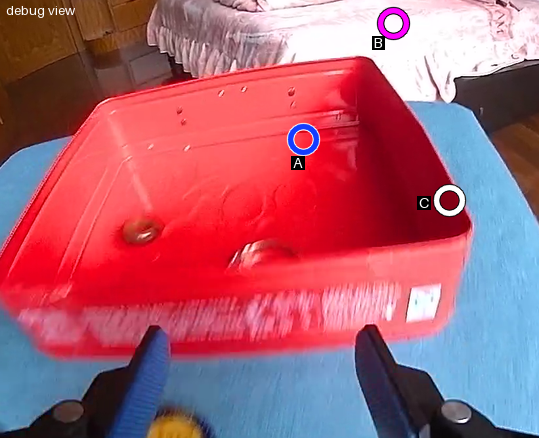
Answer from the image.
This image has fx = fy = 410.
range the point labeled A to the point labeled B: 74 cm
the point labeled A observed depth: 36 cm
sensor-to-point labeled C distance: 18 cm
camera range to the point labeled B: 90 cm
